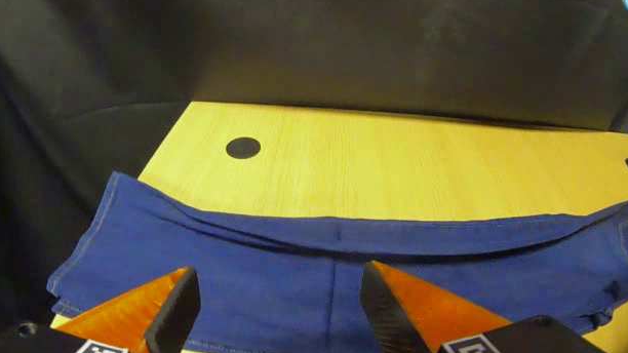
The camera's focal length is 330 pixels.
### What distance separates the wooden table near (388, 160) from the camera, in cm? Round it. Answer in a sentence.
The distance between the lens and the wooden table near (388, 160) is 50 centimetres.

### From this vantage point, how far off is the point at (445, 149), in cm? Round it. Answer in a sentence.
The depth of the point at (445, 149) is 52 centimetres.

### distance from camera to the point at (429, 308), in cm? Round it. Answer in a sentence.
Along the camera's viewing axis, the point at (429, 308) is 11 centimetres out.

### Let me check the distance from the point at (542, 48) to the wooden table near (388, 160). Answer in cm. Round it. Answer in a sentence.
Measured in 3D, the distance from the point at (542, 48) to the wooden table near (388, 160) is 36 centimetres.

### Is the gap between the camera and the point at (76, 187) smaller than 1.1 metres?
yes

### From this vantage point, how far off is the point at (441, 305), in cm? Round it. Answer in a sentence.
Measured from the camera, the point at (441, 305) is 11 centimetres away.

